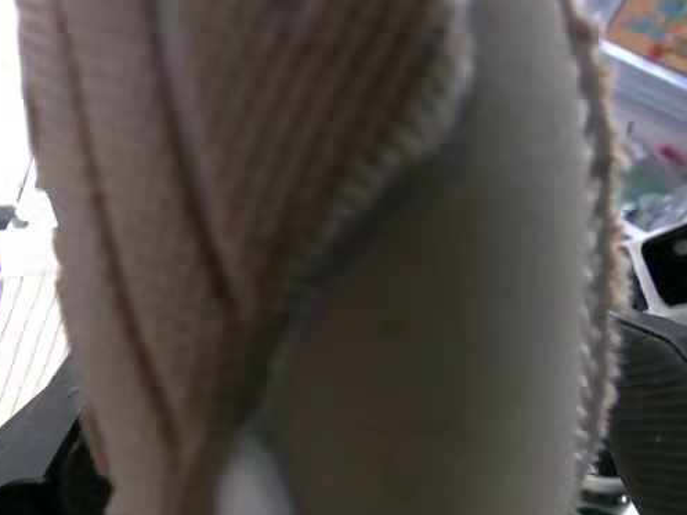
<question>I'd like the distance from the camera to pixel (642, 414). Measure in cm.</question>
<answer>7.8 cm</answer>
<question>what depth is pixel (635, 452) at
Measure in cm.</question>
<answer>8.0 cm</answer>
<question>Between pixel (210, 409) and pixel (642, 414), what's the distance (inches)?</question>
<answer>2.5 in</answer>
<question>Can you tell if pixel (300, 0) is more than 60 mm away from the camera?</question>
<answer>No</answer>
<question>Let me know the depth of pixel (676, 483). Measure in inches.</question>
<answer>2.8 in</answer>
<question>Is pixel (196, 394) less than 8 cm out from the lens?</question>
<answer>Yes</answer>
